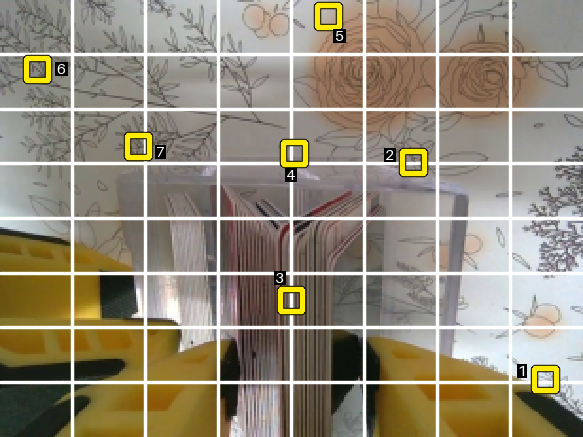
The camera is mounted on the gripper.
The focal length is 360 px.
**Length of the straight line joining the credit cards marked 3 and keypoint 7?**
11.3 centimeters

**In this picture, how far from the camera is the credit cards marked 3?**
8.6 centimeters

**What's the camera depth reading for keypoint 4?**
14.6 centimeters

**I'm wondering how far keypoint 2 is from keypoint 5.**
6.3 centimeters

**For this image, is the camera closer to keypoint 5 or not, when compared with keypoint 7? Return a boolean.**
True

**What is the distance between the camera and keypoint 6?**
16.0 centimeters

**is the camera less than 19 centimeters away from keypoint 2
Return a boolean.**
True

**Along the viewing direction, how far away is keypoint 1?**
14.6 centimeters

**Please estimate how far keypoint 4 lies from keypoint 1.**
13.9 centimeters

